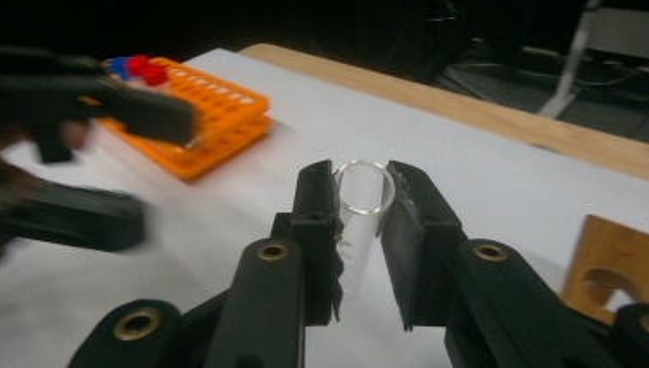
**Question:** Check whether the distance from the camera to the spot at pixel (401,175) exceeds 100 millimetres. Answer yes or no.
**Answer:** no

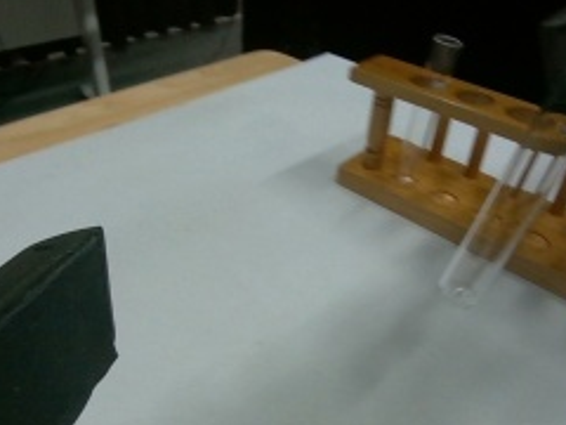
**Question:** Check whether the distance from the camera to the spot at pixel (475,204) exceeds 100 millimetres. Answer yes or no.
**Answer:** yes

